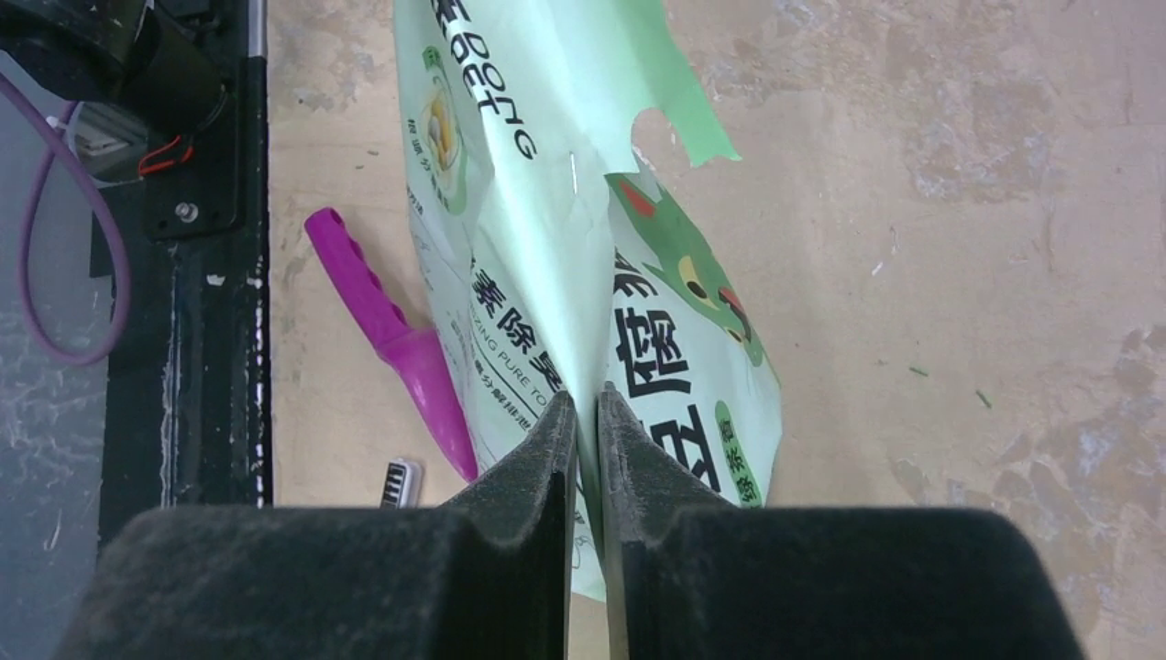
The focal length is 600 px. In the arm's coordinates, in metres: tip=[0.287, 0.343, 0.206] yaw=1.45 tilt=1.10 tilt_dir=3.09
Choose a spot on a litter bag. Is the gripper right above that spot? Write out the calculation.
Litter bag: at (585, 299)
Where the gripper would land: (641, 434)
Error right in the image ≈ 0.000 m
Error up in the image ≈ 0.024 m
Image right, in the arm's axes = (cos(yaw), sin(yaw)) = (cos(1.45), sin(1.45)) = (0.121, 0.993)
Image up, in the arm's axes = (-sin(yaw), cos(yaw)) = (-0.993, 0.121)
Move = error right × image right + error up × image up = 0.000 × (0.121, 0.993) + 0.024 × (-0.993, 0.121) = (-0.024, 0.003) m
New position = tip + move = (0.287, 0.343) + (-0.024, 0.003) = (0.263, 0.346) m
Length of the move = √((-0.024)² + 0.003²) = 0.024 m
Lined up (within 0.02 m)? 0.024 ≥ 0.02, so no
